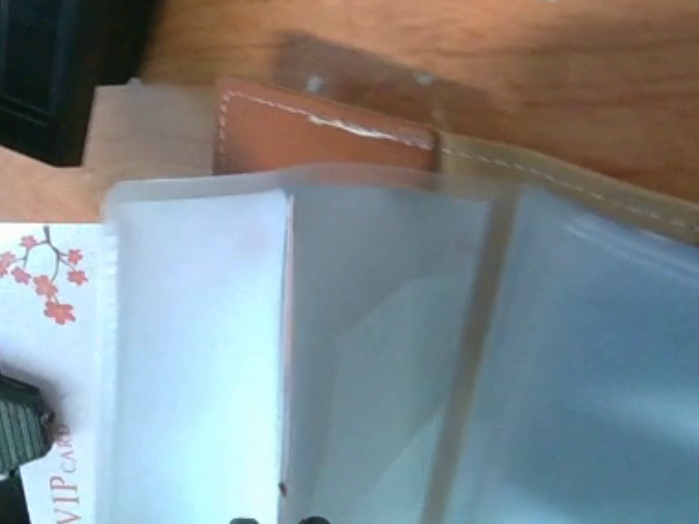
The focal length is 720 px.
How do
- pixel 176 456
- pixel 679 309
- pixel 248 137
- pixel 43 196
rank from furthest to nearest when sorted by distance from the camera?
pixel 43 196, pixel 248 137, pixel 176 456, pixel 679 309

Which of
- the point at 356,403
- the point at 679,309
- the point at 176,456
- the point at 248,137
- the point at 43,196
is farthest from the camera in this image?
the point at 43,196

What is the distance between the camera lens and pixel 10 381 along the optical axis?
0.15 m

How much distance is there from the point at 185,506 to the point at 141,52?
13.9cm

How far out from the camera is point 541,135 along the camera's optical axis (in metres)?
0.11

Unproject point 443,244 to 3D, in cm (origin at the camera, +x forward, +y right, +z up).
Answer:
(11.7, 1.5, 0.3)

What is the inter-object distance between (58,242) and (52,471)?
0.06 metres

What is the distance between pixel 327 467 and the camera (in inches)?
4.54

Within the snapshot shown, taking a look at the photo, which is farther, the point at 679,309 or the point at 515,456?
the point at 515,456

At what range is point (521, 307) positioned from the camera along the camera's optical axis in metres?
0.11

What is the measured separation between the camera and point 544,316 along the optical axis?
0.360 feet

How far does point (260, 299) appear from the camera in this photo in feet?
0.40

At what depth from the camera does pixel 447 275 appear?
0.12m

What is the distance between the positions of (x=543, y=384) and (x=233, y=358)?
0.05 metres

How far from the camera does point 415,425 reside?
0.410 ft

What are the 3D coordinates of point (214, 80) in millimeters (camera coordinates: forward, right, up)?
(185, -35, 46)

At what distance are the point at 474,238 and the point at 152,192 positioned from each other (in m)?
0.05

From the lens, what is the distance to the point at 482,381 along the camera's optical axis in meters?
0.12

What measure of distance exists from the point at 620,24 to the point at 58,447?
13.7cm

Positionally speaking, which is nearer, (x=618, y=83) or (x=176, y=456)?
(x=618, y=83)

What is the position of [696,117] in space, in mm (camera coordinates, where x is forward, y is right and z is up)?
(92, 41, 17)

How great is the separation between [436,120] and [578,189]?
0.099ft

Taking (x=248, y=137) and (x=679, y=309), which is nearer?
(x=679, y=309)
